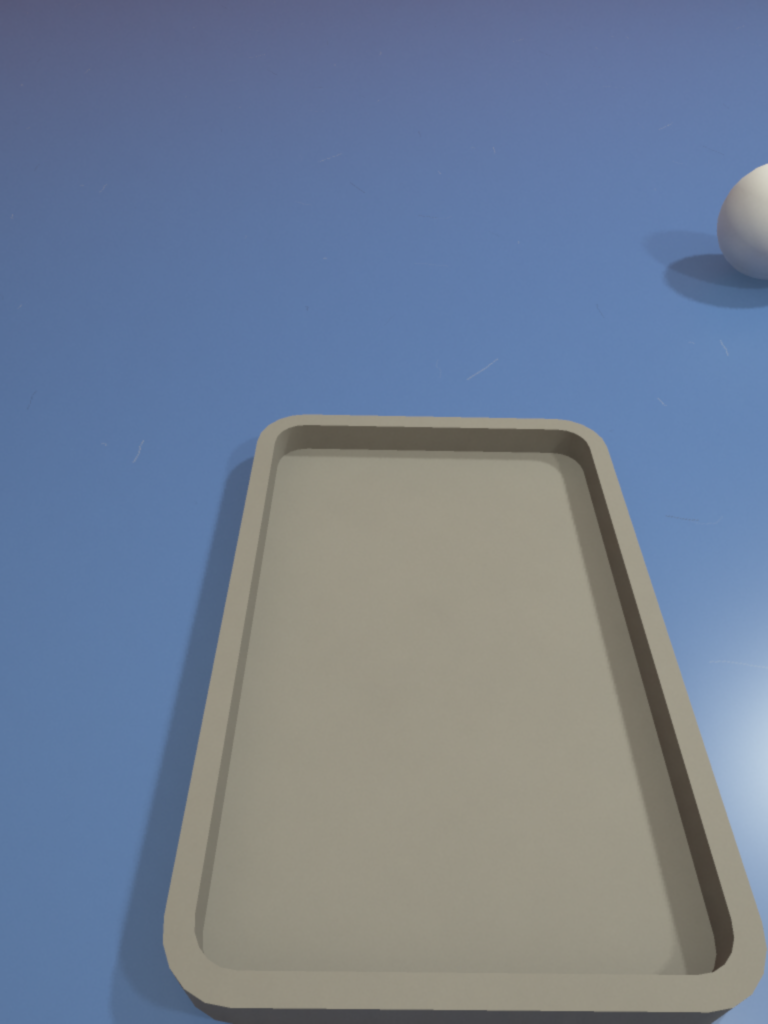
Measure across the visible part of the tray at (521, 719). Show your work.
True span ≈ 12.6 cm
Edge pixels: (203, 719), (695, 719)
Span in pixels = 695 - 203 = 492 px
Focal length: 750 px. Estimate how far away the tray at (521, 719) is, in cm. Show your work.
Distance = focal length × true span / span in pixels = 750 × 12.6 / 492 = 19.2 cm
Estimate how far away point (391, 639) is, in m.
0.22
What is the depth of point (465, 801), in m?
0.19
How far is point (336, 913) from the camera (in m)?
0.17
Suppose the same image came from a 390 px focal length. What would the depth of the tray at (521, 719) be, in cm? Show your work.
Distance = focal length × true span / span in pixels = 390 × 12.6 / 492 = 10.0 cm
